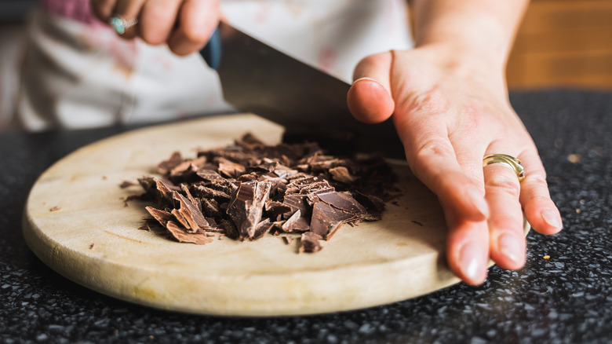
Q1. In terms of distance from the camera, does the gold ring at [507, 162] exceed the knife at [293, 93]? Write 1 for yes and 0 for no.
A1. 0

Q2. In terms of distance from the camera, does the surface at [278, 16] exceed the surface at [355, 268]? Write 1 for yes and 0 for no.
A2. 1

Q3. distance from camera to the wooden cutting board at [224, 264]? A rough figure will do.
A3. 38 cm

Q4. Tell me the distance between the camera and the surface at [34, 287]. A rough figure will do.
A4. 40 cm

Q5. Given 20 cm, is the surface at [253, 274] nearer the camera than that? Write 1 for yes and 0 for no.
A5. 0

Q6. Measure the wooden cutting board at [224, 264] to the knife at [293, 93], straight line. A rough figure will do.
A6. 19 cm

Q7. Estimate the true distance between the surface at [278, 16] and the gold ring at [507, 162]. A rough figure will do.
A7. 35 cm

